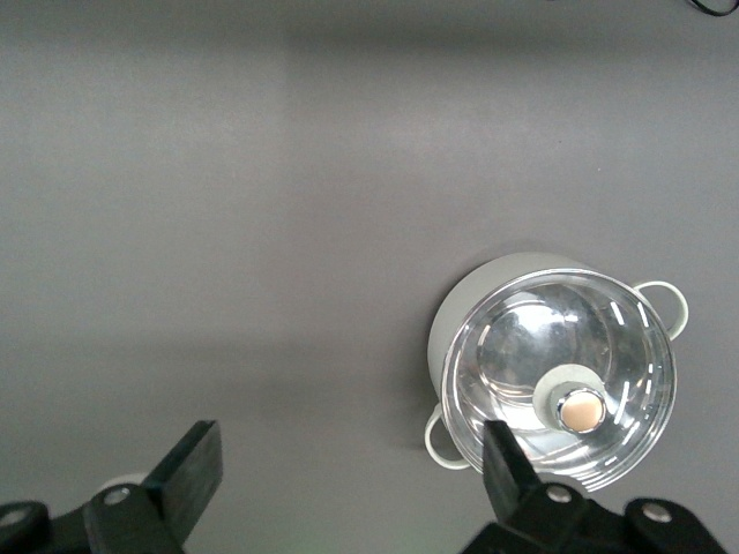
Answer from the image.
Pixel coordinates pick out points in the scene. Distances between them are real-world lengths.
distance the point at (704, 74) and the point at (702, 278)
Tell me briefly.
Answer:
Just about 24.9 centimeters.
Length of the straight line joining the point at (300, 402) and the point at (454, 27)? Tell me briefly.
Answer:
Approximately 51.0 centimeters.
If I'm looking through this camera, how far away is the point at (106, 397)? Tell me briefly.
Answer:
I'd say 60.7 centimeters.
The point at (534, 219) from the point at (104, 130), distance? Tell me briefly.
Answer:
roughly 54.7 centimeters
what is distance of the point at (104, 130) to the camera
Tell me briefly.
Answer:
55.0 centimeters.
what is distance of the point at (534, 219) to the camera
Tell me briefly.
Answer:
Somewhere near 56.0 centimeters.
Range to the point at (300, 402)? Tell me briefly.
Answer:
Somewhere near 60.4 centimeters.
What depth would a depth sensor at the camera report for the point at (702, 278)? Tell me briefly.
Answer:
The point at (702, 278) sits about 56.8 centimeters away.
